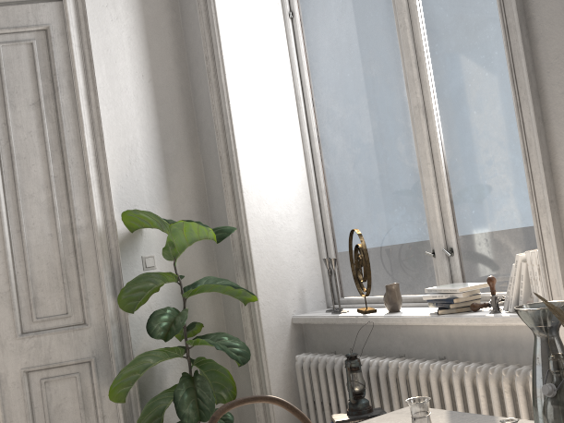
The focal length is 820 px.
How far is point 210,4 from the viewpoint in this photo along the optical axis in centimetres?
444

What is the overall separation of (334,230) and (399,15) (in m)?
1.26

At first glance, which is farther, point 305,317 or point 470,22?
point 305,317

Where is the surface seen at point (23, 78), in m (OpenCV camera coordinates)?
(-1.37, -0.70, 4.25)

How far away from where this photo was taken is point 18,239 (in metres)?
4.20

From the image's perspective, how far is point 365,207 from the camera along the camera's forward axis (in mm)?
4400

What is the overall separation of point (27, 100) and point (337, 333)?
2046mm

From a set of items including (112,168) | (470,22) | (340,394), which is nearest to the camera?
(470,22)

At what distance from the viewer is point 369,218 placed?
4381 millimetres

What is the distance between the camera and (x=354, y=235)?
4.49 m

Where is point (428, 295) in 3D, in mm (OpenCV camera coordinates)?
(657, 375, 3740)

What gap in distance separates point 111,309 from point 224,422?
0.84 meters

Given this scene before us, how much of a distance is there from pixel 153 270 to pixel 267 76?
1.25 m

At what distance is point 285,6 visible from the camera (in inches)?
185

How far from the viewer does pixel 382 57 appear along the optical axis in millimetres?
4186

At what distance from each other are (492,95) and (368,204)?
38.2 inches

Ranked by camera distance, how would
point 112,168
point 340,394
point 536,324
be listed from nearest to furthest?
1. point 536,324
2. point 340,394
3. point 112,168

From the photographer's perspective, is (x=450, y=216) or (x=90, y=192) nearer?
(x=450, y=216)

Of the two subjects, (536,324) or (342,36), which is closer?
(536,324)

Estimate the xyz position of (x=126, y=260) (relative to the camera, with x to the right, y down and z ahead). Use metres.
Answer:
(-0.83, 0.26, 4.35)

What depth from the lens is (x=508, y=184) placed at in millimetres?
3662

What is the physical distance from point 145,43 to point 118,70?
0.80 ft

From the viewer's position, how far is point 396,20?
13.3ft
